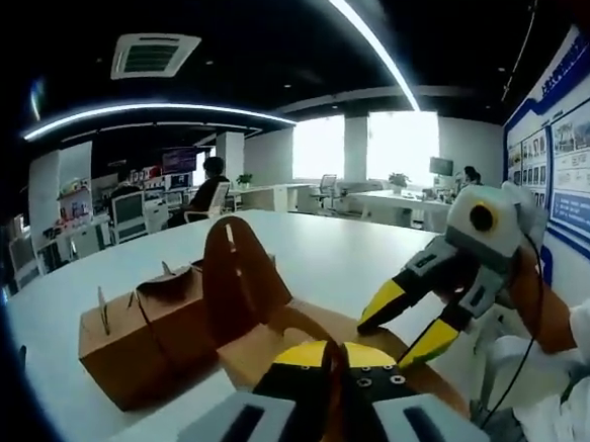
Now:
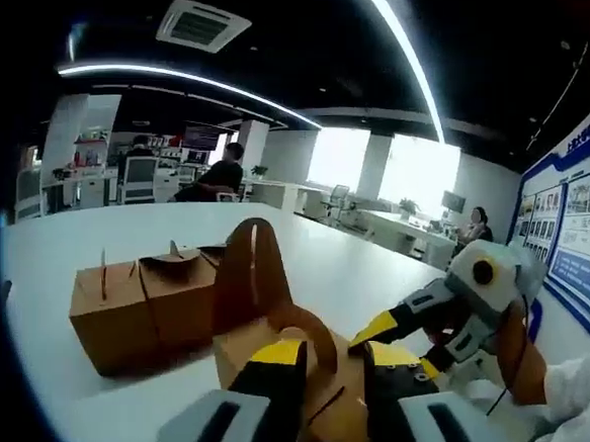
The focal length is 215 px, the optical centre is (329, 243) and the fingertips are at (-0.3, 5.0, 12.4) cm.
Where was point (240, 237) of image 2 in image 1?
[215, 240]
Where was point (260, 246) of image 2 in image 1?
[240, 246]
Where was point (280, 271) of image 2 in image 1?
[271, 270]
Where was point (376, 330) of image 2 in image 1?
[384, 301]
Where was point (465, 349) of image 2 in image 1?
[480, 303]
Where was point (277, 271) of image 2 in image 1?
[267, 271]
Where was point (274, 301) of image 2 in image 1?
[271, 304]
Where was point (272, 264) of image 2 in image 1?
[259, 264]
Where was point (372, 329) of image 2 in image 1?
[379, 301]
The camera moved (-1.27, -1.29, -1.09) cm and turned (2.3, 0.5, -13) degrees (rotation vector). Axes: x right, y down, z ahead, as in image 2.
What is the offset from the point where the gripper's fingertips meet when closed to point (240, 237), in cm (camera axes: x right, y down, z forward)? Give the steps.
Same point in image 1: (215, 240)
Lens distortion: too large to triangulate
Depth ~ 14.5 cm
Right of the camera ~ -6.4 cm
Down from the camera ~ -0.5 cm
From the fingertips = (right, down, depth) - fingertips = (-6.4, -0.5, 14.5) - (-0.3, 5.0, 12.4) = (-6.1, -5.5, 2.1) cm
Between the fingers? no
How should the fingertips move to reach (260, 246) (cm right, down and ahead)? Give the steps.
Same point in image 1: (240, 246)
Lens distortion: too large to triangulate
Depth ~ 15.9 cm
Right of the camera ~ -5.3 cm
Down from the camera ~ 0.2 cm
From the fingertips = (right, down, depth) - fingertips = (-5.3, 0.2, 15.9) - (-0.3, 5.0, 12.4) = (-5.0, -4.8, 3.5) cm
Between the fingers? no
